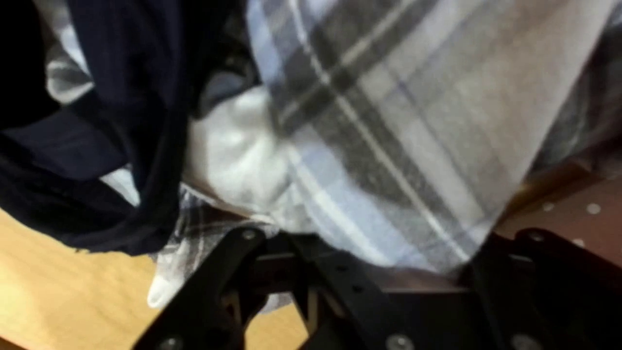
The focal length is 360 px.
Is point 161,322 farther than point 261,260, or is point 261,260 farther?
point 261,260

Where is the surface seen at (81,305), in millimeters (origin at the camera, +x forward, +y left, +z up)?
(215, 139, -78)

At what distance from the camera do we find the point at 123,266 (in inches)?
7.90

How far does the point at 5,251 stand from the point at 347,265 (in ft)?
0.671

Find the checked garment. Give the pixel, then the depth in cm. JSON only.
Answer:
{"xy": [413, 121], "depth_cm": 9.5}

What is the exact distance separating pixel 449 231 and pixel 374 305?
0.039 metres

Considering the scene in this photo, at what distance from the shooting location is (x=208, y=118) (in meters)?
0.113

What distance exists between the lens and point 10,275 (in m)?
0.204

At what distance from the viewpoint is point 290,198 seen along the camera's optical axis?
0.117m

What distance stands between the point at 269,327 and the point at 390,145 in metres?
0.169

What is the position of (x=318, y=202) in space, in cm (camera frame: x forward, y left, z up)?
(10.9, -0.1, -0.8)

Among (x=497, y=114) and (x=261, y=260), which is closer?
(x=497, y=114)

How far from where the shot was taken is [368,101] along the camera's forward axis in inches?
3.84

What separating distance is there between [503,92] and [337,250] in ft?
0.201

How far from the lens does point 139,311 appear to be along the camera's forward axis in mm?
217

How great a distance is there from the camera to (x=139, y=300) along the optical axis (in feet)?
0.697

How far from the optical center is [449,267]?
11.1 cm

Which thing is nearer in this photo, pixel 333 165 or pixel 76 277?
pixel 333 165
